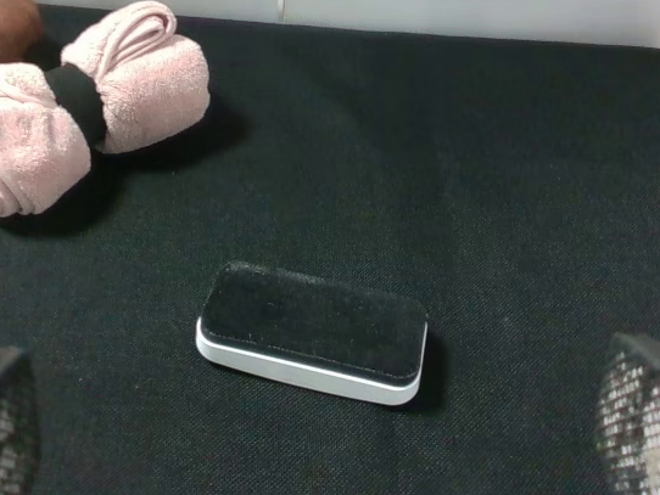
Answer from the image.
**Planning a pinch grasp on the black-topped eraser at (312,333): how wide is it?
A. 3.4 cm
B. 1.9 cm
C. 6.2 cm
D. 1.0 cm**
C.

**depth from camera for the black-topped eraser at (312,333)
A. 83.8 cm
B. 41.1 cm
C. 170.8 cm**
B.

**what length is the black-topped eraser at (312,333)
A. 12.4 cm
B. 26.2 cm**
A.

